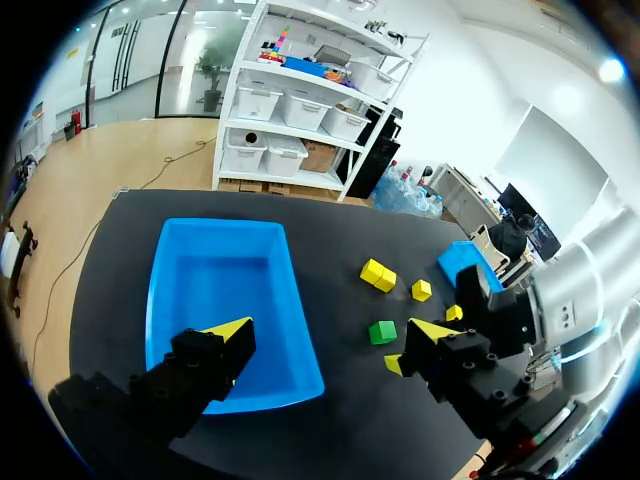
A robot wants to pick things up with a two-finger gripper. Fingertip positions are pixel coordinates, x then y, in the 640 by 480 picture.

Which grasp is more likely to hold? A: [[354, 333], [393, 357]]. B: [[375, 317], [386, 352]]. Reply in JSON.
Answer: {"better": "B", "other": "slips"}

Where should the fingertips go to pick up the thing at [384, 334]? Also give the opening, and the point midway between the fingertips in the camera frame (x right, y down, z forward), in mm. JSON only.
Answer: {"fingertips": [[375, 314], [384, 355]], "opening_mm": 72, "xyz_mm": [81, 144, 308]}

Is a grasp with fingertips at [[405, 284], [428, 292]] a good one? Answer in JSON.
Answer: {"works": true}

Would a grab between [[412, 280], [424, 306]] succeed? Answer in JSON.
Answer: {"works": true}

